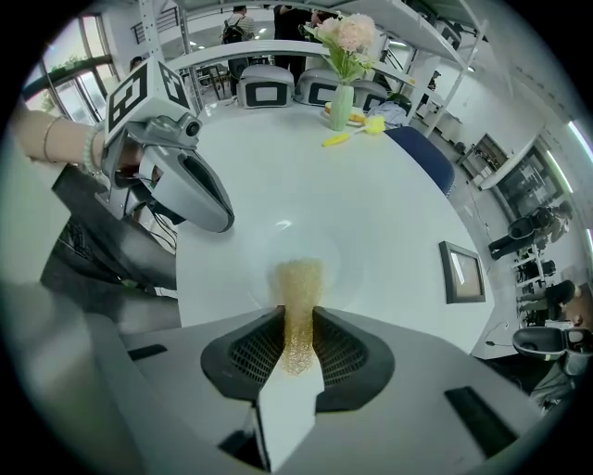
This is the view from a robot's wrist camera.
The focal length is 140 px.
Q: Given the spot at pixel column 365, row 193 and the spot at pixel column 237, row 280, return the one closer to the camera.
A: spot at pixel column 237, row 280
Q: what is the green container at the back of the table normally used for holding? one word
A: flowers
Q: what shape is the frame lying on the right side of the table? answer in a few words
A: rectangular
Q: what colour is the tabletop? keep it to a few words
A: white
